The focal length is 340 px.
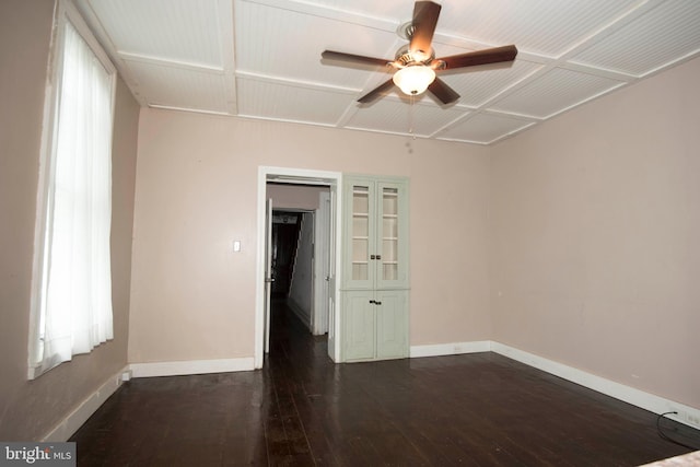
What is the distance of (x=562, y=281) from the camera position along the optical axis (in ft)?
12.9

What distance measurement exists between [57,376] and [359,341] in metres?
2.97

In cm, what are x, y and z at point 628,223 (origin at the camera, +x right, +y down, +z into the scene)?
(268, -9, 327)

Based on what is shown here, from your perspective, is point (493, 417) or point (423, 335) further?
point (423, 335)

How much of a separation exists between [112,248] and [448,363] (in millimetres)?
3972

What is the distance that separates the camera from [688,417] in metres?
2.76

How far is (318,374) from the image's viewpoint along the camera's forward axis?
3.86 meters

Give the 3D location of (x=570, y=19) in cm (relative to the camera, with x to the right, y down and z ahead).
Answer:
(152, -148, 235)

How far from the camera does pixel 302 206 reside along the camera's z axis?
5.84m

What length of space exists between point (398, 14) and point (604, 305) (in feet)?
11.1

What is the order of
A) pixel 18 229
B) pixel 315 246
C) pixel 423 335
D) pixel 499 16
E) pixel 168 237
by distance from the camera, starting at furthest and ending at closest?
pixel 315 246
pixel 423 335
pixel 168 237
pixel 499 16
pixel 18 229

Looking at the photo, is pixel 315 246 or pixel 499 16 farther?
pixel 315 246

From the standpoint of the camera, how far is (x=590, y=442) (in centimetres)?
252

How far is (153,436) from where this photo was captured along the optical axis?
251 centimetres

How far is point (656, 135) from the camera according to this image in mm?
3068

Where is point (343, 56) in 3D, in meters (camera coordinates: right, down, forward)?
(-0.04, -1.16, 2.22)

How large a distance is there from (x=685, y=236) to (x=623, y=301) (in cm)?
79

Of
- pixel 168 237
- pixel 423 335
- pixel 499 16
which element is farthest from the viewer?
pixel 423 335

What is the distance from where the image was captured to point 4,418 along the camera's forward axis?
1.74 meters

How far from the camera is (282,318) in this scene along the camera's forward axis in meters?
7.20

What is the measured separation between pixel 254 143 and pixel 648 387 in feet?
15.5

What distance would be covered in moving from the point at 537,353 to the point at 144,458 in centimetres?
415

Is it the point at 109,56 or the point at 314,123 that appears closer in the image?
the point at 109,56
